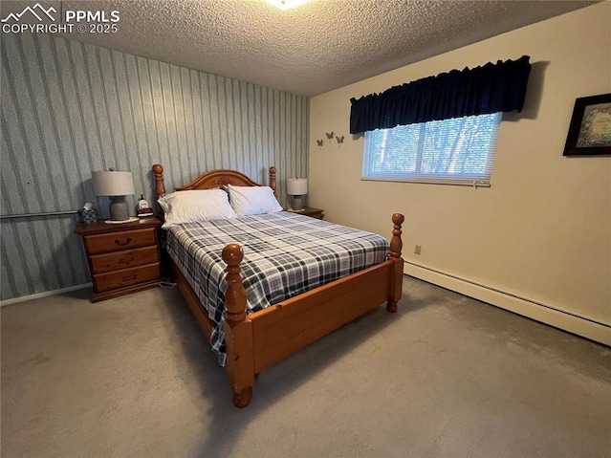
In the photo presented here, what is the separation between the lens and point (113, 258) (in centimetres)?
229

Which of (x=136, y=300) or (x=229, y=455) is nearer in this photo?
(x=229, y=455)

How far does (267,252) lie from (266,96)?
8.48 ft

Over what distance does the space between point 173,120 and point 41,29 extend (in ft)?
3.53

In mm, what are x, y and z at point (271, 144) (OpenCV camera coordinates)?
(-479, -1175, 3564)

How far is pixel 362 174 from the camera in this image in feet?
10.8

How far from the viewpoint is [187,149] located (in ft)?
9.59

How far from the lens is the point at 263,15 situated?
1.80 m

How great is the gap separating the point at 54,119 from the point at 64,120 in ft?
0.22

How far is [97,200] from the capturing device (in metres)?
2.50

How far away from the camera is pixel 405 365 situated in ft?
5.22

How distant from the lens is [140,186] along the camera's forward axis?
2721 millimetres

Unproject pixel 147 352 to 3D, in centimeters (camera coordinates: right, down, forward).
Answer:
(-104, 81, 168)

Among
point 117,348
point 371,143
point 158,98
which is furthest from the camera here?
point 371,143

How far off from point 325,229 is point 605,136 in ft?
6.53

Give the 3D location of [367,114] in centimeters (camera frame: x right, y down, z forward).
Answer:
(73, -135, 299)

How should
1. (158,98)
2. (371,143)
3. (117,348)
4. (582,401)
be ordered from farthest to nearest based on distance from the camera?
1. (371,143)
2. (158,98)
3. (117,348)
4. (582,401)

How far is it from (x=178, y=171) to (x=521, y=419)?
341 centimetres

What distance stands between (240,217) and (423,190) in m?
1.99

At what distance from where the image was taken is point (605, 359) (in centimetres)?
166

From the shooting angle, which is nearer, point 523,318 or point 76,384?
point 76,384

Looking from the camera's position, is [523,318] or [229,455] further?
[523,318]

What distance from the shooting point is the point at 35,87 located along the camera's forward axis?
2107 mm
